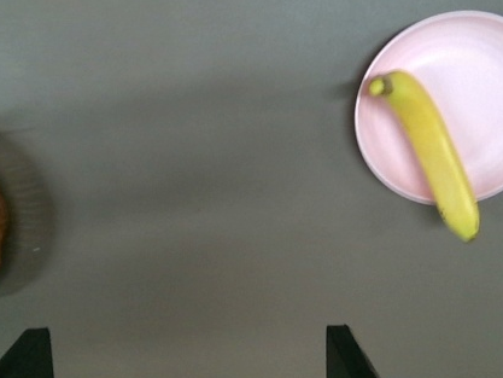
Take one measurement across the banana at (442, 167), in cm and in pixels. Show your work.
Physical size ≈ 18.1 cm
Edge pixels: (386, 73), (479, 227)
Size in the image = √((479 − 386)² + (227 − 73)²) = 180 px
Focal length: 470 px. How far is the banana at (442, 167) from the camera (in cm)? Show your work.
Depth = focal length × physical size ÷ size in the image = 470 × 18.1 ÷ 180 = 47.3 cm
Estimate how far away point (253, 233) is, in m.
0.560
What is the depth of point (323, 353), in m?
0.589
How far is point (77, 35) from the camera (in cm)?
52.5
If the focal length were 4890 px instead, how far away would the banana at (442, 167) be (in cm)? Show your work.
Depth = focal length × physical size ÷ size in the image = 4890 × 18.1 ÷ 180 = 491.7 cm
